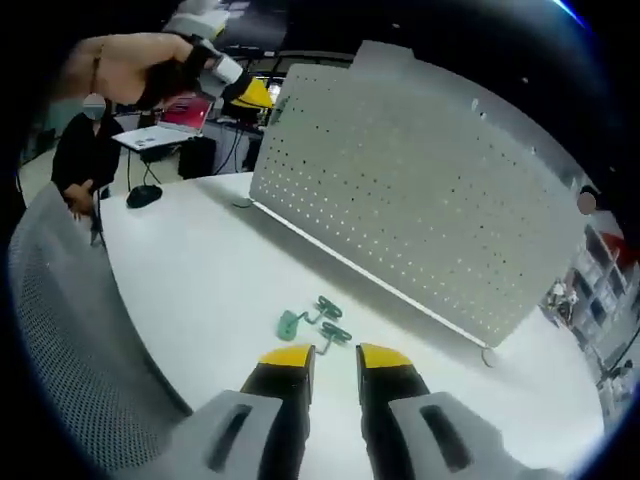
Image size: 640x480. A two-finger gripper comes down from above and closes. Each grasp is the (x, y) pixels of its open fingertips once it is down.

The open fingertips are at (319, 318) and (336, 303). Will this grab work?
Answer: Yes

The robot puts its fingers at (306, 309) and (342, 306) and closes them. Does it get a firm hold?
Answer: Yes

